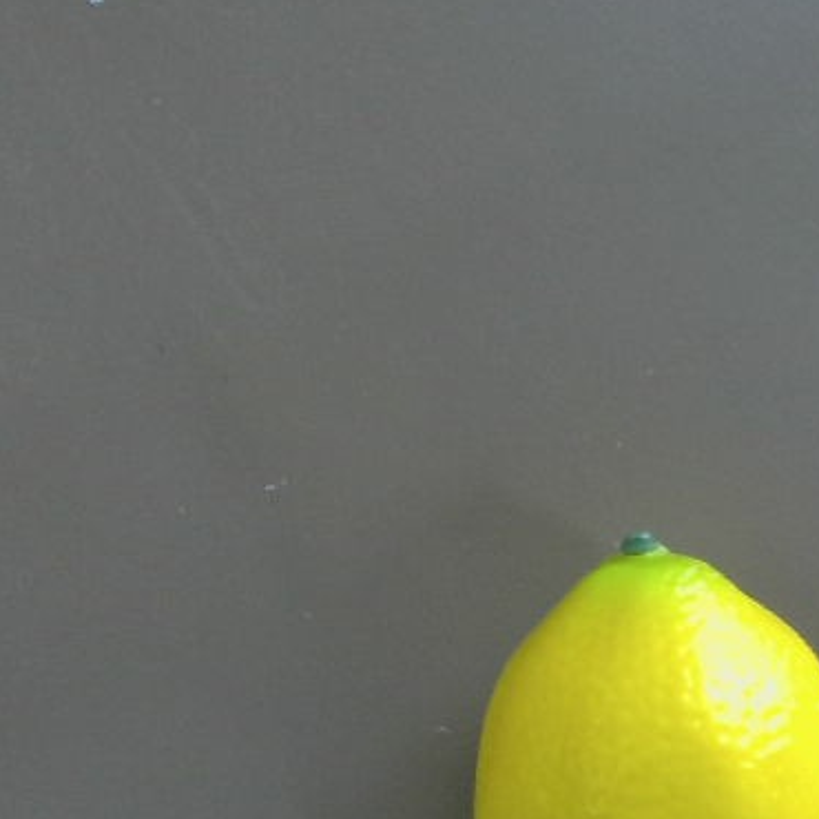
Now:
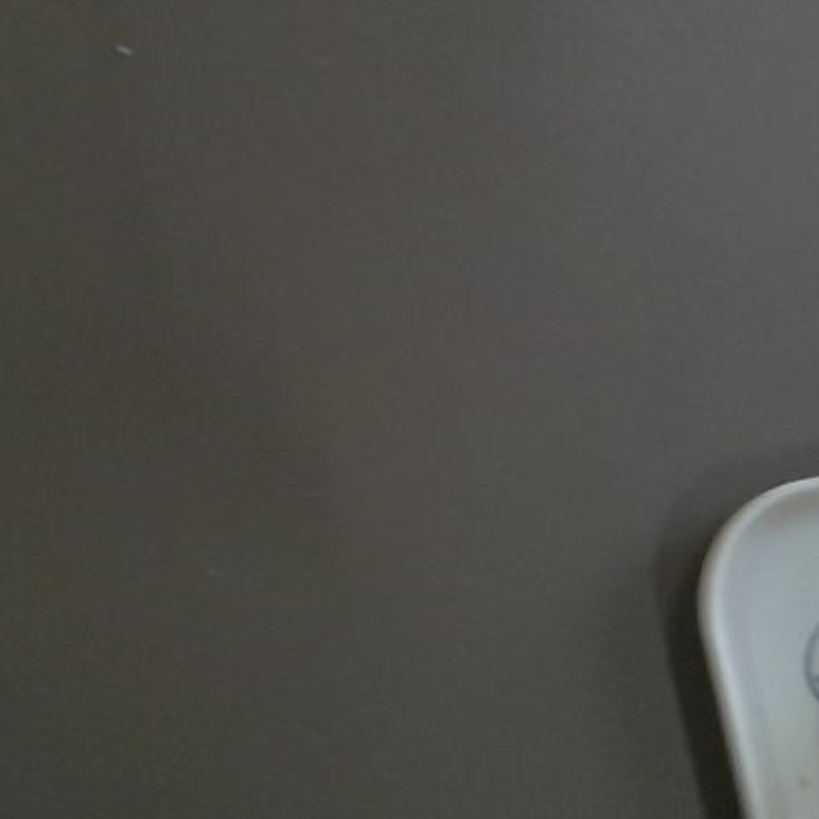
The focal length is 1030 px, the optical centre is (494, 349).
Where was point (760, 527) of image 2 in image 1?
out of view
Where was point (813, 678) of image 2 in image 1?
out of view
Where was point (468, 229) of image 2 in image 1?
out of view
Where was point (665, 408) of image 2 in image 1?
out of view
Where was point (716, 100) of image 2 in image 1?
out of view
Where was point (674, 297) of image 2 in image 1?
out of view
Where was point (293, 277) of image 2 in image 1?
out of view
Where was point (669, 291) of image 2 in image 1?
out of view
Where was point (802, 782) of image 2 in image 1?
out of view
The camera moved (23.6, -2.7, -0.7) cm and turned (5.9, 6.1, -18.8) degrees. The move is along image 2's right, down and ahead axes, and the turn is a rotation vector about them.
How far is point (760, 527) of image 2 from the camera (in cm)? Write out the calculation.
In image 1: out of view, so can't triangulate
Estimated depth: about 27.6 cm
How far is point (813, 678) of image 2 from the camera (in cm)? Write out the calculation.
In image 1: out of view, so can't triangulate
Estimated depth: about 27.7 cm
